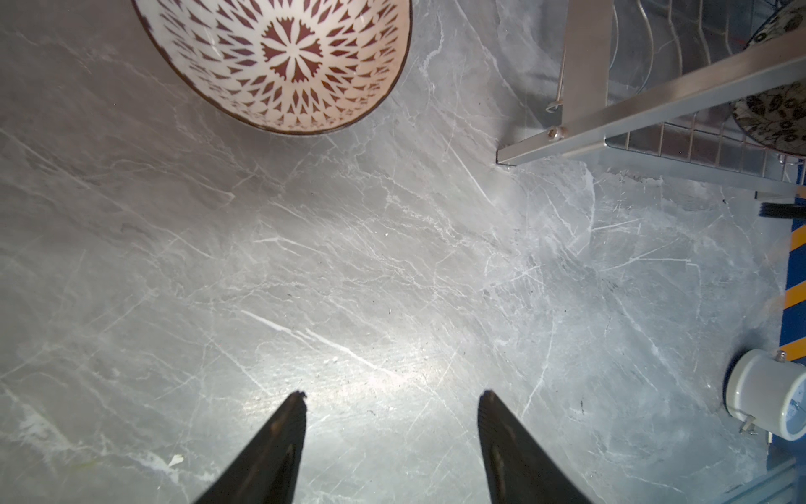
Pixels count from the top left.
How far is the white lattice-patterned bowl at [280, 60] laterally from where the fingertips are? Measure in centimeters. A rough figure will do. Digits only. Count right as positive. -7
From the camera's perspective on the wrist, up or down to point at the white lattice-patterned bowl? up
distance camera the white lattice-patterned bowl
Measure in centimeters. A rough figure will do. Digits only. 16
